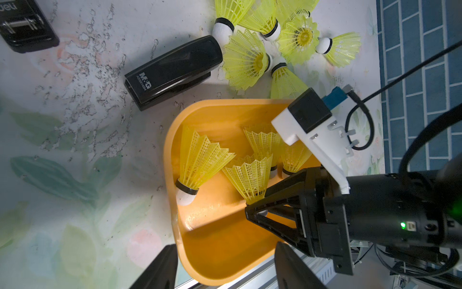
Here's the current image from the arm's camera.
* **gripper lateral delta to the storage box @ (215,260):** 1.1 cm to the left
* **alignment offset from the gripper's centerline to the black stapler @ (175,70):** 5.0 cm to the left and 8.5 cm up
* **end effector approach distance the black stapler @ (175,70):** 11.6 cm
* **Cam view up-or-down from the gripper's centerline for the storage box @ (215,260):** Down
